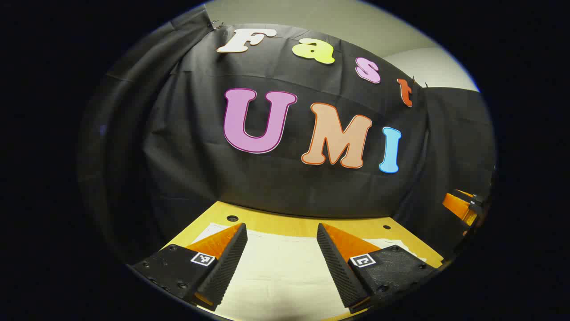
z offset point (362, 217) from point (288, 89): 17.3 centimeters
depth at point (254, 187): 56.8 centimeters
depth order point (315, 247) vs point (248, 163) - farther: point (248, 163)
point (209, 81) camera distance: 43.7 centimeters
real distance point (248, 163) to point (209, 81): 43.4 centimeters
line length point (315, 247) to point (356, 185): 35.5 centimeters
distance between point (254, 187) and point (288, 89): 45.7 centimeters
